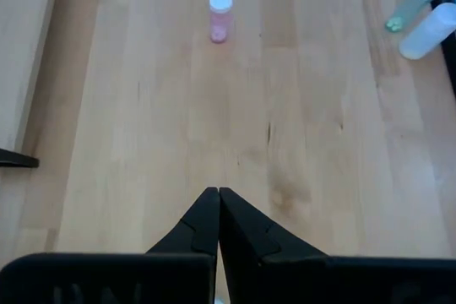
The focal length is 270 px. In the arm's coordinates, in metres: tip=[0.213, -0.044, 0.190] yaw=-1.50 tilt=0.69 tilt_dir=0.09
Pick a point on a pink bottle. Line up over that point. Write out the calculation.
Pink bottle: pixel (219, 20)
Where the gripper would land: (206, 234)
Gap right in the picture ~ 0.020 m
Gap up in the picture ~ 0.249 m
Picture right, in the arm's axes = (cos(yaw), sin(yaw)) = (cos(-1.50), sin(-1.50)) = (0.071, -0.997)
Picture up, in the arm's axes = (-sin(yaw), cos(yaw)) = (0.997, 0.071)
Move = gap right * picture right + gap up * picture up = 0.020 * (0.071, -0.997) + 0.249 * (0.997, 0.071) = (0.250, -0.002) m
New position = tip + move = (0.213, -0.044) + (0.250, -0.002) = (0.463, -0.046) m
Length of the move = sqrt(0.250**2 + (-0.002)**2) = 0.250 m
Lined up before the move (within 0.02 m)? 0.250 >= 0.02, so no
